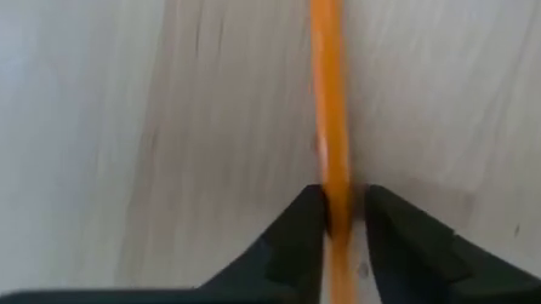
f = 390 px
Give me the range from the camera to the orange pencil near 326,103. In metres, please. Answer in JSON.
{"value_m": 0.091}

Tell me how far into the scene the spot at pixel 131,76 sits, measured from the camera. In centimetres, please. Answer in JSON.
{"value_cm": 10.5}

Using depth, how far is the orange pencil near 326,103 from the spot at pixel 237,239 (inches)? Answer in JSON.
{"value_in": 1.7}

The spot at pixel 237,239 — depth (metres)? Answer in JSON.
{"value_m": 0.107}

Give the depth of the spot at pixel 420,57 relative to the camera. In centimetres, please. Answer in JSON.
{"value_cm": 9.3}

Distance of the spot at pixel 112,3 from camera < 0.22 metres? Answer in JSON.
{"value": true}

